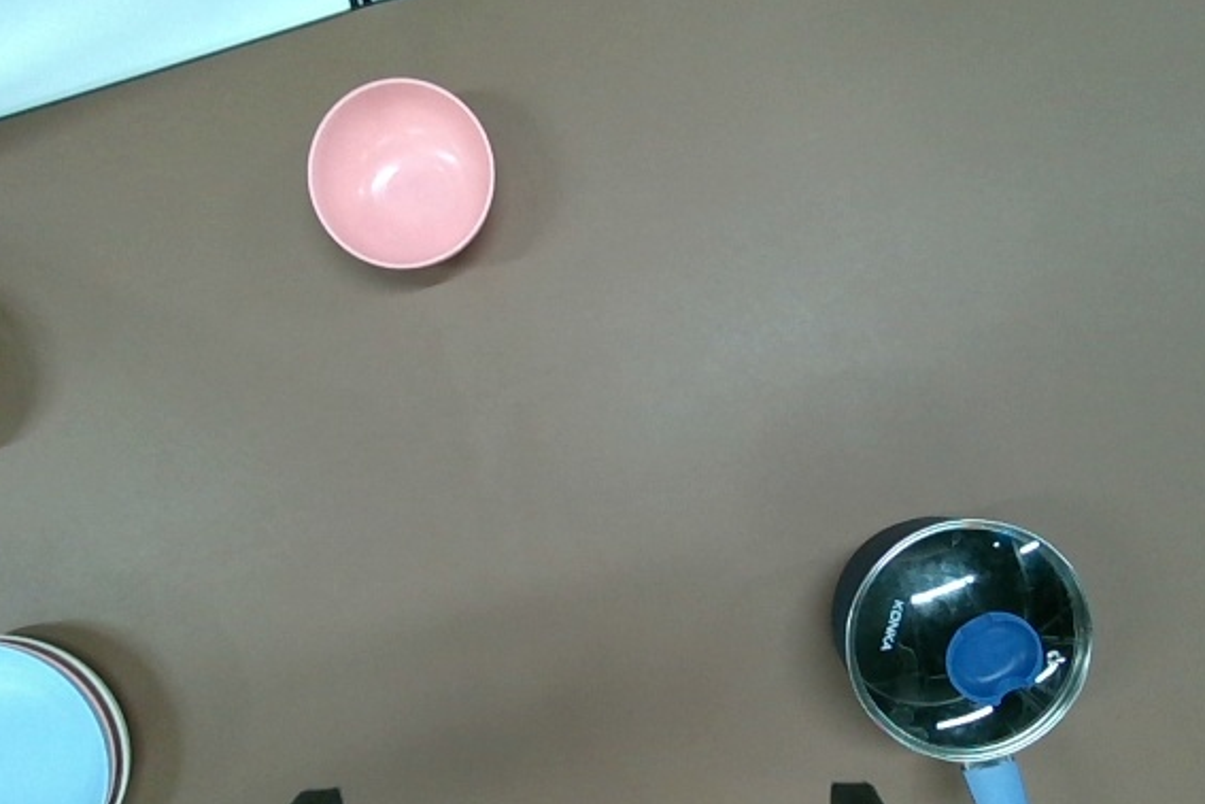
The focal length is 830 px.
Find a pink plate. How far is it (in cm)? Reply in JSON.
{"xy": [400, 156], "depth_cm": 62.7}
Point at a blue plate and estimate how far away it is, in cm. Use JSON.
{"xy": [32, 743], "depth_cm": 66.2}
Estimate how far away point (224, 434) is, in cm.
66.1
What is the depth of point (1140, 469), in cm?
63.7
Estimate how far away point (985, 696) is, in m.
0.53
